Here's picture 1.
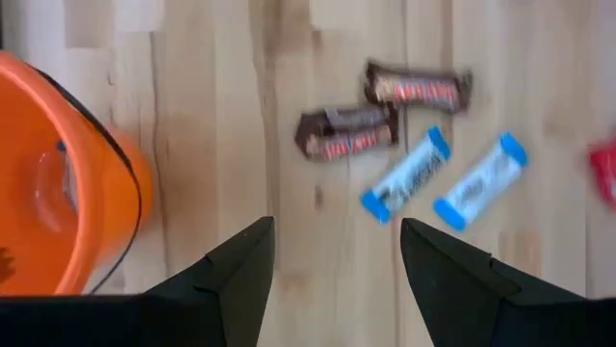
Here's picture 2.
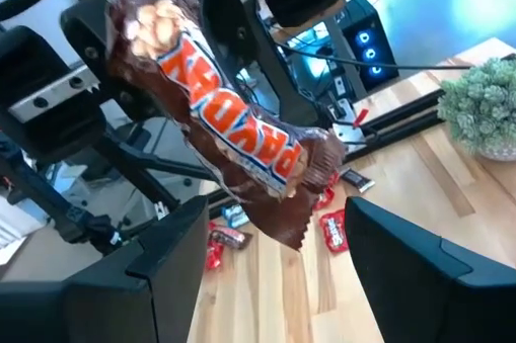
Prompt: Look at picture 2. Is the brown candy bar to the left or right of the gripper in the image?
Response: left

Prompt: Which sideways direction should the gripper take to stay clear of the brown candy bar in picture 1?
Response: left

